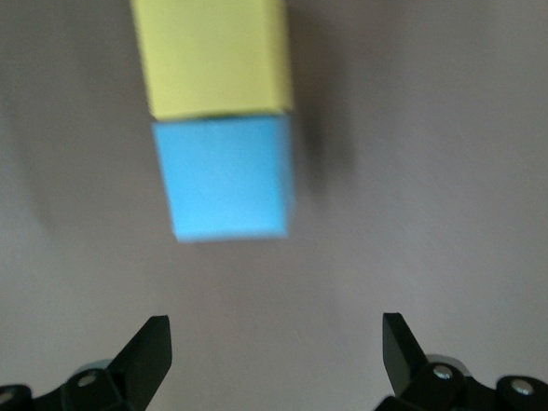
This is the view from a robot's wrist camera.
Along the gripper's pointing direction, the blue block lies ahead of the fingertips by 20 mm.
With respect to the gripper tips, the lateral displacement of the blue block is 24 mm to the left.
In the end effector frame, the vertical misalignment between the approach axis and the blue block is 64 mm up.
